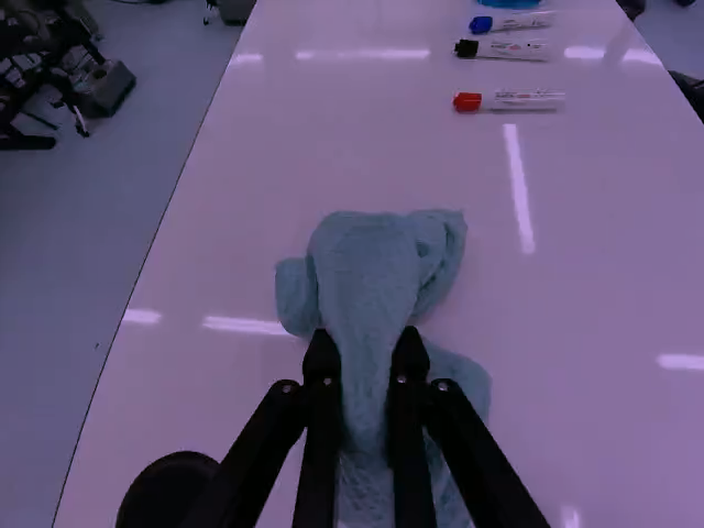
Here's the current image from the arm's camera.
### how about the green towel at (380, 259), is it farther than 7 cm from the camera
Yep

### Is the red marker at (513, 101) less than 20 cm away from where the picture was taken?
Nope

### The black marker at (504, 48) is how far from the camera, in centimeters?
33.1

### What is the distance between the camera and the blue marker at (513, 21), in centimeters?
36.6

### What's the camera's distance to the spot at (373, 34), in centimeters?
37.9

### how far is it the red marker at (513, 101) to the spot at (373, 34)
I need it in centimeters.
23.6

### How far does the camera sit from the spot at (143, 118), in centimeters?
155.5

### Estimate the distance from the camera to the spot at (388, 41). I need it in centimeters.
37.1

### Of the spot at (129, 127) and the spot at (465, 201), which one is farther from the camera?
spot at (129, 127)

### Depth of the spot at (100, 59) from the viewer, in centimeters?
152.7

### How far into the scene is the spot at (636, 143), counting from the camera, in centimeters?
27.4

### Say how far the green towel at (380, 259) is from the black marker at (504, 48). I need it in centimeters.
37.5

